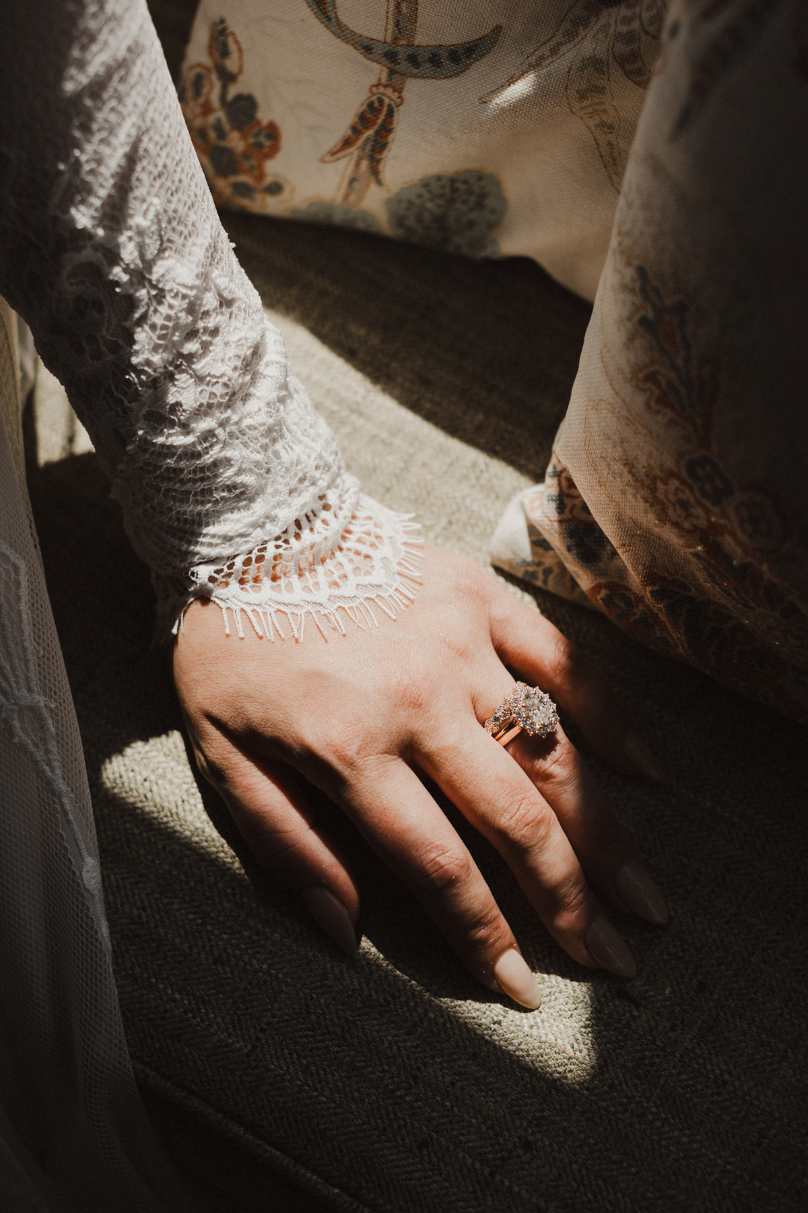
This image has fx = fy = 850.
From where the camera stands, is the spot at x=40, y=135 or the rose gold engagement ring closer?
the spot at x=40, y=135
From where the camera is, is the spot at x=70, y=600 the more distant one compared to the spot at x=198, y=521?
yep
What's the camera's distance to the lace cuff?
9.9 in
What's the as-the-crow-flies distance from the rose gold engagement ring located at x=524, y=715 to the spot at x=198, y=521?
4.3 in
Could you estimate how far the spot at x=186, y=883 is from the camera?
9.5 in
